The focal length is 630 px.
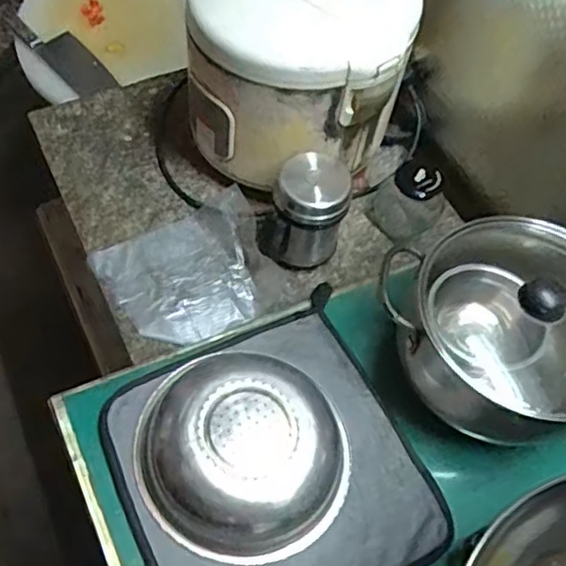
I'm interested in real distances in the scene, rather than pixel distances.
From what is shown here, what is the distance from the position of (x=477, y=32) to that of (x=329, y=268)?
332mm

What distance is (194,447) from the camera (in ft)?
1.870

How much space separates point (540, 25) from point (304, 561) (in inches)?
23.96

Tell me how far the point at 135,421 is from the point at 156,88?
53.5 cm

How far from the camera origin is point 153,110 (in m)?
0.926

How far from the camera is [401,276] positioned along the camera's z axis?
2.615 feet

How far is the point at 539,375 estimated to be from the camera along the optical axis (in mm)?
684

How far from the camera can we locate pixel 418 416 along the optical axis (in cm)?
77.5

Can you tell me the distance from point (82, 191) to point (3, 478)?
0.895 m

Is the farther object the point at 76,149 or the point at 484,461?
the point at 76,149

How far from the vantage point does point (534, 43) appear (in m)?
0.749

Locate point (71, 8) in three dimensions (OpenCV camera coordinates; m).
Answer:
(-0.363, -0.466, 1.081)

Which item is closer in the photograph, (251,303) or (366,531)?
(366,531)

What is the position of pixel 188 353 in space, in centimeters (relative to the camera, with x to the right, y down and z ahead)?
(-10.6, 7.9, 69.4)

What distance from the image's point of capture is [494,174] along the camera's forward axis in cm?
90.0

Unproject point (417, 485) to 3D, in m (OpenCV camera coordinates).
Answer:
(0.137, 0.210, 0.653)

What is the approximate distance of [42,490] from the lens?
1.360 metres

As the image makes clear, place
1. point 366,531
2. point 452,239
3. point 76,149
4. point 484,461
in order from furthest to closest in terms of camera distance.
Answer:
point 76,149 → point 484,461 → point 452,239 → point 366,531

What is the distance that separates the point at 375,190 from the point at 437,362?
0.977ft

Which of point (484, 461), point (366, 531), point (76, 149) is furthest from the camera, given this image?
point (76, 149)

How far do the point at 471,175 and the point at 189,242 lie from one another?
0.399 m

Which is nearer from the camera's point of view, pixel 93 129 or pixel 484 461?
pixel 484 461

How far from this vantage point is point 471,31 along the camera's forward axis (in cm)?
81.9
